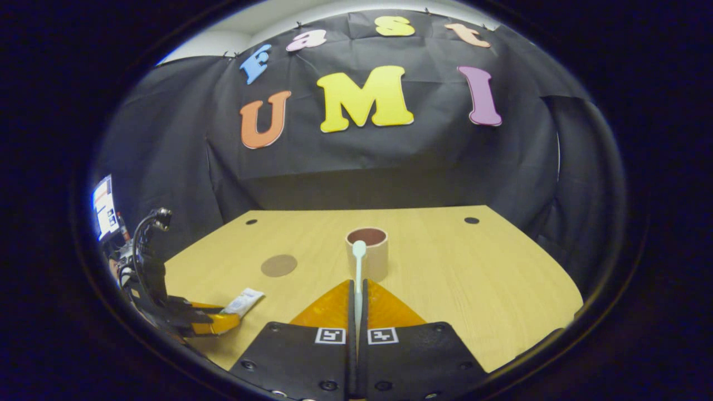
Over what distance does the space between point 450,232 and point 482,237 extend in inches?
3.87

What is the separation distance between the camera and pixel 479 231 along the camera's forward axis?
422 mm

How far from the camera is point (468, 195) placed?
0.590m

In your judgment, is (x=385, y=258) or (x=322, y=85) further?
(x=322, y=85)

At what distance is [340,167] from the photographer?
660mm

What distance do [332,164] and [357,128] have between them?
185mm

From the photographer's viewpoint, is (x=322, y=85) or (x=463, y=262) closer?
(x=463, y=262)

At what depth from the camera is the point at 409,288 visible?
0.924ft

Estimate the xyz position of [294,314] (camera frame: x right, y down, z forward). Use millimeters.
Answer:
(-108, 210, 233)

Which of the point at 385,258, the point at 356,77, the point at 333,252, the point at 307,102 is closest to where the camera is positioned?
the point at 385,258

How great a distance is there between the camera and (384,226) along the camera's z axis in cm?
54.1

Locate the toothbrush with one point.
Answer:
[358,278]

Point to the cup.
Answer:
[368, 253]

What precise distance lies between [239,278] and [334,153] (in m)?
0.571

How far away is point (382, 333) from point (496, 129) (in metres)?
0.753

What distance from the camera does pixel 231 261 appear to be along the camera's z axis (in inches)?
14.87

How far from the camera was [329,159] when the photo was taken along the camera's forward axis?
66.2cm

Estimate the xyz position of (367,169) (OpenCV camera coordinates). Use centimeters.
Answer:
(3.3, -15.2, 64.1)

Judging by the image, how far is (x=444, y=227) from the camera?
0.480 meters
